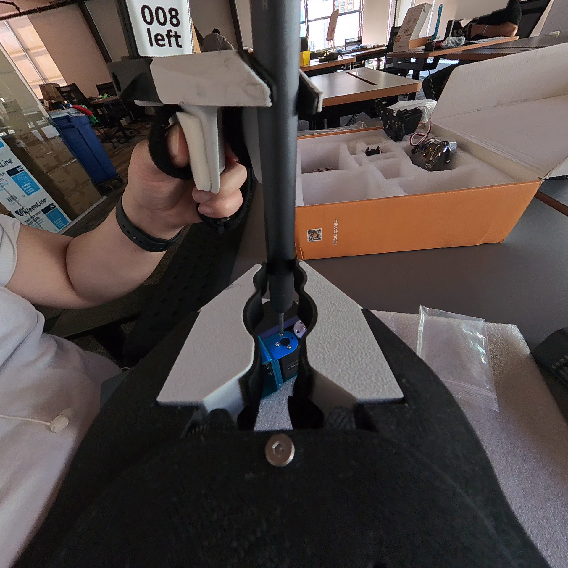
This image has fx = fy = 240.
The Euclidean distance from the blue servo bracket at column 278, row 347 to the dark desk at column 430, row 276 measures 22.5 cm.
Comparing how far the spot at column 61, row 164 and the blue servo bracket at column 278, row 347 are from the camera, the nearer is the blue servo bracket at column 278, row 347.
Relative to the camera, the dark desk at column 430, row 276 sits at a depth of 30.0 cm.
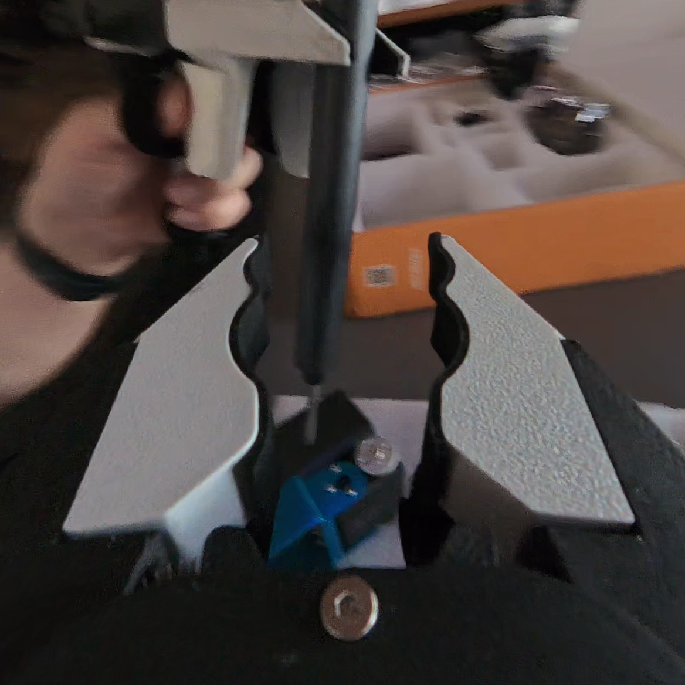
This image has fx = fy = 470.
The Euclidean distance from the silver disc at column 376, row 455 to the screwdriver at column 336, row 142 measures 15.9 cm.
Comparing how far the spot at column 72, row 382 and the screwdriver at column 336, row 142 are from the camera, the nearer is the screwdriver at column 336, row 142.
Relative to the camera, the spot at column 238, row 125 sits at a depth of 14.9 cm.
